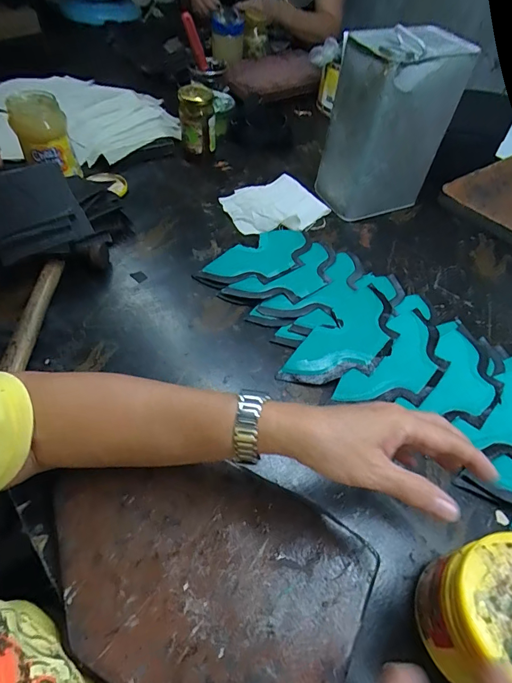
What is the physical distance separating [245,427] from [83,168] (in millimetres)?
612

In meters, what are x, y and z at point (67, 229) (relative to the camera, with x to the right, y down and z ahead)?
(-0.243, -0.144, 0.503)

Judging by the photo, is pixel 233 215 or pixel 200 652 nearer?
pixel 200 652

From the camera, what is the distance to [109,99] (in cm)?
78.2

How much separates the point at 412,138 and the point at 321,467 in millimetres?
493

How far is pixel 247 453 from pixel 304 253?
34.2 centimetres

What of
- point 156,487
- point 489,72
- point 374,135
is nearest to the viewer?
point 156,487

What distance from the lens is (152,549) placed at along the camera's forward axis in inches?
12.56

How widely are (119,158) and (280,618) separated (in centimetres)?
72.6

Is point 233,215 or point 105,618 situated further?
point 233,215

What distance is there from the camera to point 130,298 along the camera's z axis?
51.3cm

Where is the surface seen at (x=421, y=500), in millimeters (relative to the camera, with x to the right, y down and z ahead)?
(110, 106, 261)

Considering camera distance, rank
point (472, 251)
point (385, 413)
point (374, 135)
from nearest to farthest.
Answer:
point (385, 413), point (374, 135), point (472, 251)

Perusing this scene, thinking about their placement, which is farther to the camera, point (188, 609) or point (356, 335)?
point (356, 335)

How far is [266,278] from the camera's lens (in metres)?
0.518

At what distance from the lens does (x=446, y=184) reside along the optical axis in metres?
0.637

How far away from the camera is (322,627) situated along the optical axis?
0.970 feet

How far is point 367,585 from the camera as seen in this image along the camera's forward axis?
0.316 m

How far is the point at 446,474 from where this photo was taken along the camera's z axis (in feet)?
1.289

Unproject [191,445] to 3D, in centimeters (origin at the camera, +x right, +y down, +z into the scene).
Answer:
(-4.9, 7.8, 29.4)

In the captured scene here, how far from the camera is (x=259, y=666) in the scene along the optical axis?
0.279m

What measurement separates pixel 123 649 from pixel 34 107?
67.3 centimetres

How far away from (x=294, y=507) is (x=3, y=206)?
1.686 feet
